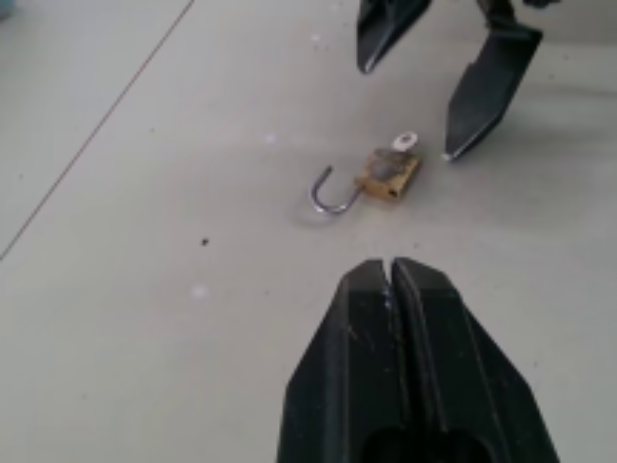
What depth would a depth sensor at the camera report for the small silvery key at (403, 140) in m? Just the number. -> 0.241
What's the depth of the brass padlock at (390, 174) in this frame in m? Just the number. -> 0.221
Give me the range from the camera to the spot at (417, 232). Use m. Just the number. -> 0.208
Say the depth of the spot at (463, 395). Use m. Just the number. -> 0.060
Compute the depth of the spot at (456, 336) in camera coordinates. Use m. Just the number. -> 0.067
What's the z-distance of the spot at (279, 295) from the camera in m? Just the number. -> 0.198
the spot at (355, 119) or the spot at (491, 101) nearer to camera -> spot at (491, 101)
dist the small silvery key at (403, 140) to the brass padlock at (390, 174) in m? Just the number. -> 0.030
